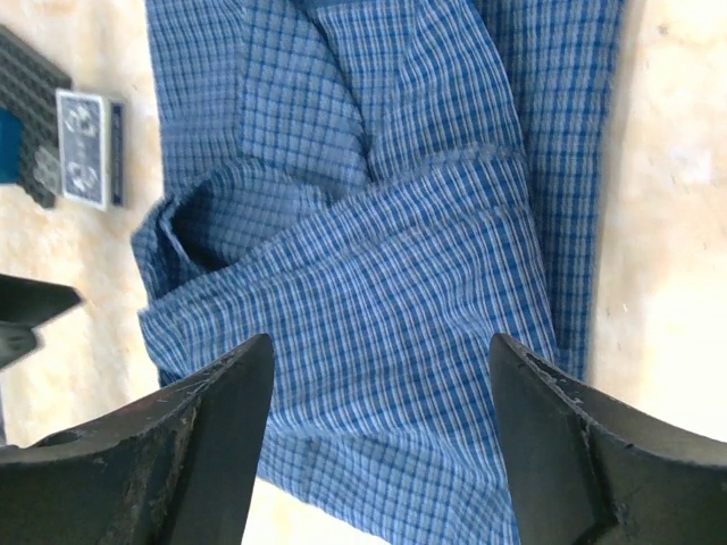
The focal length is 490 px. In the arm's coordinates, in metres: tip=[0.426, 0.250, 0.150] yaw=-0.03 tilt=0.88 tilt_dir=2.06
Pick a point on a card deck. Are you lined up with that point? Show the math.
Card deck: pixel (89, 148)
Where the gripper would land if lowered vertically: (478, 300)
Offset right in the image ≈ -0.343 m
Offset up in the image ≈ 0.087 m
Image right, in the arm's axes = (cos(yaw), sin(yaw)) = (cos(-0.03), sin(-0.03)) = (1.000, -0.030)
Image up, in the arm's axes = (-sin(yaw), cos(yaw)) = (0.030, 1.000)
Move = offset right × image right + offset up × image up = -0.343 × (1.000, -0.030) + 0.087 × (0.030, 1.000) = (-0.340, 0.097) m
Target = tip + move = (0.426, 0.250) + (-0.340, 0.097) = (0.086, 0.347) m
Length of the move = √((-0.340)² + 0.097²) = 0.354 m
Lined up (within 0.02 m)? 0.354 ≥ 0.02, so no
